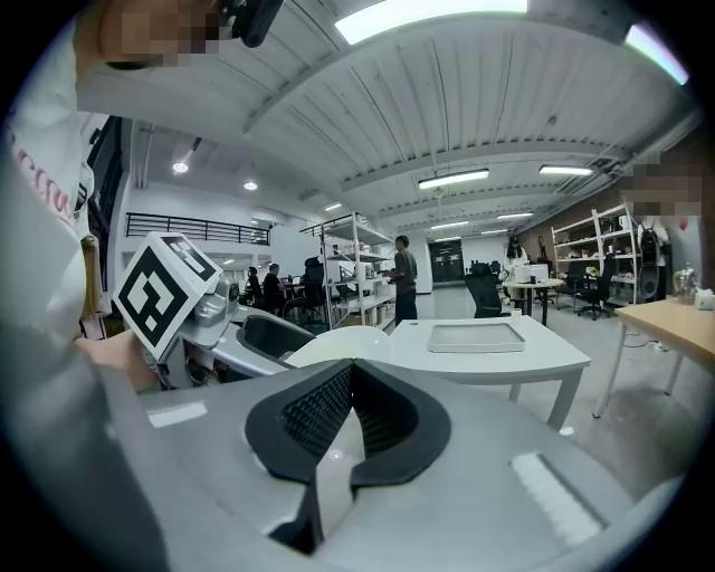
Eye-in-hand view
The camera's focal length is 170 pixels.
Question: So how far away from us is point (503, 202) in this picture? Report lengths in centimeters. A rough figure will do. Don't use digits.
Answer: three hundred twenty-five centimetres

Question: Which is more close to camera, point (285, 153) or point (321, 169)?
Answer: point (285, 153)

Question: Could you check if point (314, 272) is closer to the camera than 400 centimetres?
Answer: yes

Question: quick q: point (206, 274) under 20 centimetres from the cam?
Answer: yes

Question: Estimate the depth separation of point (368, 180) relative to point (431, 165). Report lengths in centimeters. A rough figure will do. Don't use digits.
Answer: forty centimetres

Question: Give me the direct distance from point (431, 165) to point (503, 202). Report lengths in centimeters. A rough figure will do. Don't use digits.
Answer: three hundred thirteen centimetres

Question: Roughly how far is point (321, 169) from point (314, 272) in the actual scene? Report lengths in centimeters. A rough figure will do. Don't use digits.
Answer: one hundred forty-four centimetres

